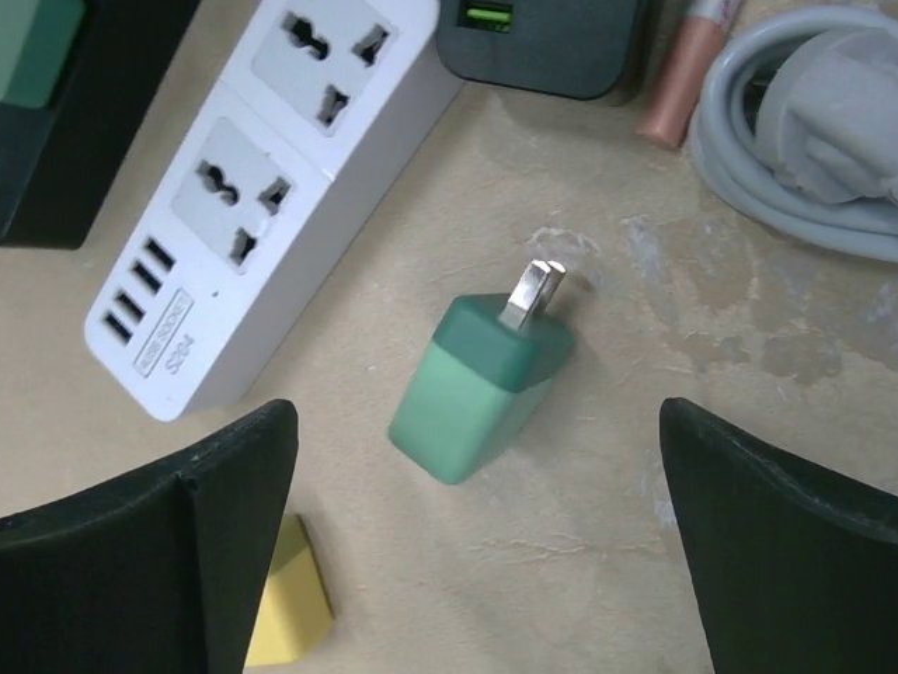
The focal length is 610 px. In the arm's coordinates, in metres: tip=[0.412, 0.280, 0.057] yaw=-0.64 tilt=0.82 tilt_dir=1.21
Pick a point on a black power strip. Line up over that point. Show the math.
Black power strip: at (20, 170)
Going straight down, the gripper lands at: (488, 402)
Offset right in the picture ≈ -0.166 m
Offset up in the picture ≈ 0.069 m
Picture right, in the arm's axes = (cos(yaw), sin(yaw)) = (cos(-0.64), sin(-0.64)) = (0.802, -0.597)
Picture up, in the arm's axes = (-sin(yaw), cos(yaw)) = (0.597, 0.802)
Move = offset right · picture right + offset up · picture up = -0.166 · (0.802, -0.597) + 0.069 · (0.597, 0.802) = (-0.092, 0.154) m
Target = tip + move = (0.412, 0.280) + (-0.092, 0.154) = (0.320, 0.434) m
Length of the move = √((-0.092)² + 0.154²) = 0.179 m
Lined up already (within 0.02 m)? 0.179 ≥ 0.02, so no
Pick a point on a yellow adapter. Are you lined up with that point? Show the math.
Yellow adapter: at (293, 603)
Going straight down, the gripper lands at: (488, 402)
Offset right in the picture ≈ -0.076 m
Offset up in the picture ≈ -0.078 m
Picture right, in the arm's axes = (cos(yaw), sin(yaw)) = (cos(-0.64), sin(-0.64)) = (0.802, -0.597)
Picture up, in the arm's axes = (-sin(yaw), cos(yaw)) = (0.597, 0.802)
Move = offset right · picture right + offset up · picture up = -0.076 · (0.802, -0.597) + (-0.078) · (0.597, 0.802) = (-0.108, -0.017) m
Target = tip + move = (0.412, 0.280) + (-0.108, -0.017) = (0.304, 0.263) m
Length of the move = √((-0.108)² + (-0.017)²) = 0.109 m
Lined up (within 0.02 m)? 0.109 ≥ 0.02, so no
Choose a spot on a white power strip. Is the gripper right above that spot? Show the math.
White power strip: at (257, 183)
Going straight down, the gripper lands at: (488, 402)
Offset right in the picture ≈ -0.071 m
Offset up in the picture ≈ 0.060 m
Picture right, in the arm's axes = (cos(yaw), sin(yaw)) = (cos(-0.64), sin(-0.64)) = (0.802, -0.597)
Picture up, in the arm's axes = (-sin(yaw), cos(yaw)) = (0.597, 0.802)
Move = offset right · picture right + offset up · picture up = -0.071 · (0.802, -0.597) + 0.060 · (0.597, 0.802) = (-0.021, 0.091) m
Target = tip + move = (0.412, 0.280) + (-0.021, 0.091) = (0.391, 0.371) m
Length of the move = √((-0.021)² + 0.091²) = 0.093 m
Lined up (within 0.02 m)? 0.093 ≥ 0.02, so no
